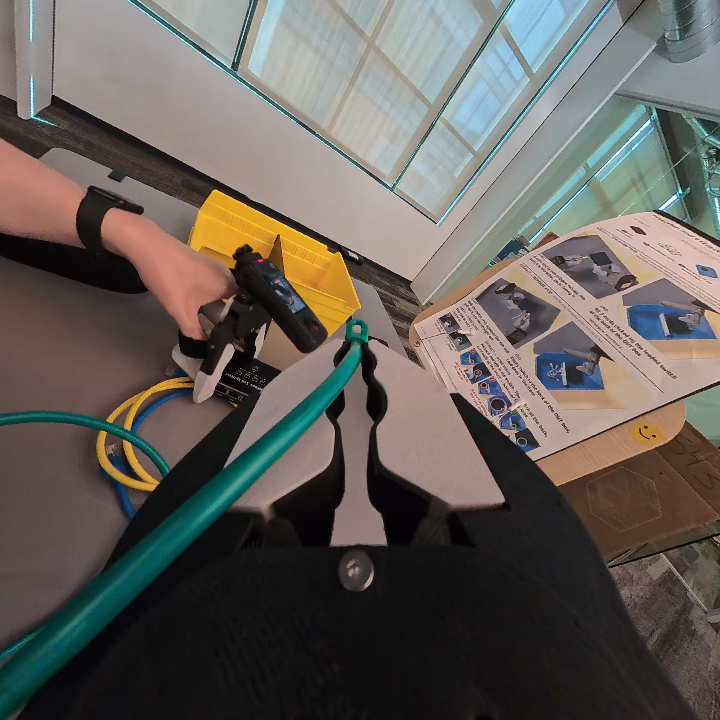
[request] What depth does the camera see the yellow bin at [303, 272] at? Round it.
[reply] 2 feet
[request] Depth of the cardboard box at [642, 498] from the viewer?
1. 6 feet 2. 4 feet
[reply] 1.
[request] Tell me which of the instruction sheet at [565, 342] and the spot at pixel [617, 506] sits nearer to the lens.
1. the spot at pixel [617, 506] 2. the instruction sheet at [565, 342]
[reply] 2.
